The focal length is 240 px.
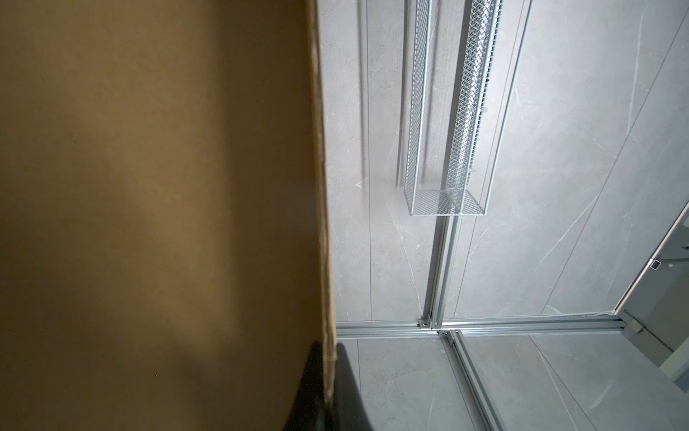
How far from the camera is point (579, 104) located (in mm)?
458

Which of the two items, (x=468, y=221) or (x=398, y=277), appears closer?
(x=468, y=221)

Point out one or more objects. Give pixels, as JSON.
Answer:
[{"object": "paper box", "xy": [149, 187]}, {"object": "white wire basket", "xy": [443, 111]}]

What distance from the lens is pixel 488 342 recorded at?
696 millimetres

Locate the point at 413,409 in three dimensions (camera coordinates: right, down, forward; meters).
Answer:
(0.206, 0.442, 0.588)

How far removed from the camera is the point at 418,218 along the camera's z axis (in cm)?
58.2

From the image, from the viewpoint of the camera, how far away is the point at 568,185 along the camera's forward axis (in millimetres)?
533

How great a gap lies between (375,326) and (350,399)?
745 millimetres

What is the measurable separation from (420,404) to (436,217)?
1.424 feet

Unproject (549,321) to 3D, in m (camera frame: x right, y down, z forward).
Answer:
(0.660, 0.293, 0.721)

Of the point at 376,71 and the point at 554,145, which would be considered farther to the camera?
the point at 554,145

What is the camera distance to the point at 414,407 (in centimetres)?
59.1

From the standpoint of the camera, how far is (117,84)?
3.42 inches

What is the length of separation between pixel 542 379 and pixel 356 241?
1.896 ft

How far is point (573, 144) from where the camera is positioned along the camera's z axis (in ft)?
1.617

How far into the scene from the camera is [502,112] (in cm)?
46.2

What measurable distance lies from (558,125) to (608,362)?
24.30 inches

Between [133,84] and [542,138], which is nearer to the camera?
[133,84]
